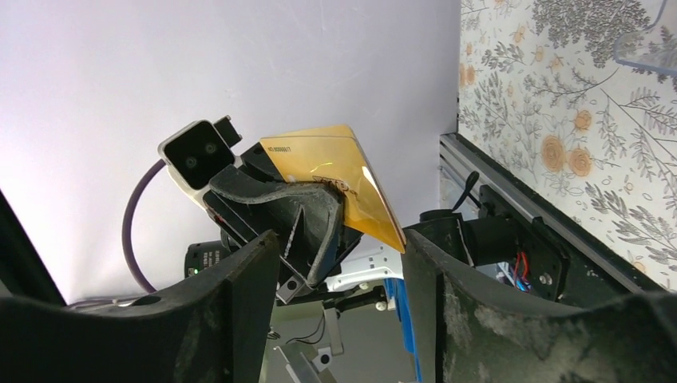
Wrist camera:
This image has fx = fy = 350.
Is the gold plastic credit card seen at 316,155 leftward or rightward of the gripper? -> Left.
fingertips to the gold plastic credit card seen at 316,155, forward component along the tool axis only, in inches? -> 1.1 inches.
